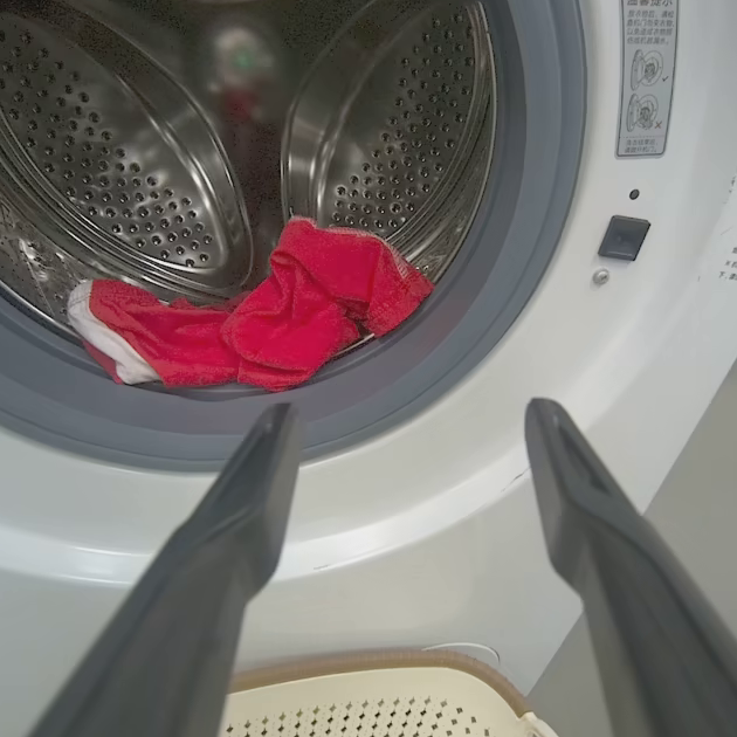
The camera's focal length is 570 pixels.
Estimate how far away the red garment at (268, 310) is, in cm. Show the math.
Actual size ≈ 18.5 cm
Edges: (101, 362), (411, 266)
Size in the image = √((411 − 101)² + (362 − 266)²) = 325 px
Distance = focal length × actual size / size in the image = 570 × 18.5 / 325 = 32.4 cm
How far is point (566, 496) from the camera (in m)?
0.081
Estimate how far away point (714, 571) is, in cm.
69.9
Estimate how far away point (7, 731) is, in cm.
39.1
